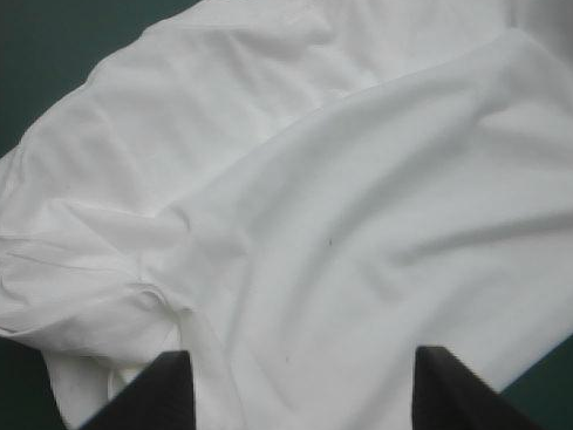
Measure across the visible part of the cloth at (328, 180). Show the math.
Real size ≈ 31.9 cm
Opposite edges: (188, 10), (499, 388)
Size in the image = √((499 - 188)² + (388 - 10)²) = 489 px
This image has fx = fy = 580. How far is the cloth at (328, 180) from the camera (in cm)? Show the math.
Distance = focal length · real size / size in the image = 580 · 31.9 / 489 = 37.8 cm
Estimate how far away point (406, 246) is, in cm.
38.0
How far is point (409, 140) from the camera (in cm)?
39.5
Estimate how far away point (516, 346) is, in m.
0.377
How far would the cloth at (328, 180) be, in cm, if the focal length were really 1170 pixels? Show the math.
Distance = focal length · real size / size in the image = 1170 · 31.9 / 489 = 76.3 cm
